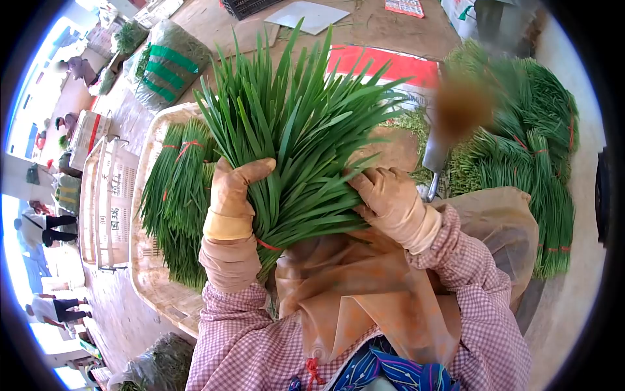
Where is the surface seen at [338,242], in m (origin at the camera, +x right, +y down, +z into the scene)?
(0.058, 0.081, 0.352)

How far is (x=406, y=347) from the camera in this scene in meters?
0.141

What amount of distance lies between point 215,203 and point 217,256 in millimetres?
66

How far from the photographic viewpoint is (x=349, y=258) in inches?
13.08

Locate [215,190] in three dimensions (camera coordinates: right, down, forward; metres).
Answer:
(-0.108, -0.008, 0.220)

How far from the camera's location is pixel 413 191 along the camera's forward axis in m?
0.241

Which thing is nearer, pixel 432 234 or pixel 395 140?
pixel 432 234

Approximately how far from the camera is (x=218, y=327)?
233 millimetres

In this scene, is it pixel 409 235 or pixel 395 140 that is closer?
pixel 409 235

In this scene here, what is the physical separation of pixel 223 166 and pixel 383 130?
0.651 metres

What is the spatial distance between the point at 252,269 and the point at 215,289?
0.074 meters

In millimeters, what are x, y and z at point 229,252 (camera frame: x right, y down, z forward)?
(-98, 69, 233)

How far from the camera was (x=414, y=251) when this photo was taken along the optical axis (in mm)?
242

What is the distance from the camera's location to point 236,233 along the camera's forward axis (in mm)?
241

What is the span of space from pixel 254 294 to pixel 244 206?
0.506 feet

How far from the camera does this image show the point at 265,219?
261mm

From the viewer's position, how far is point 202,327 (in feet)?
0.775

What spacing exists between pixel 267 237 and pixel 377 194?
0.165m

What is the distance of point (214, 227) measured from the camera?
8.69 inches

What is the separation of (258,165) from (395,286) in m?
0.273
